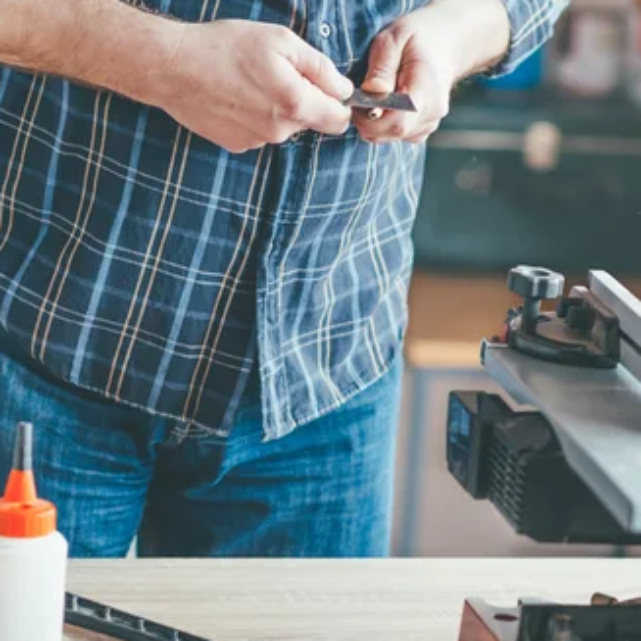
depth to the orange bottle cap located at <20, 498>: 1.94 m
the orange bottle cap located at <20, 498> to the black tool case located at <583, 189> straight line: 2.46 m
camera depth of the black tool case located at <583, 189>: 4.33 m
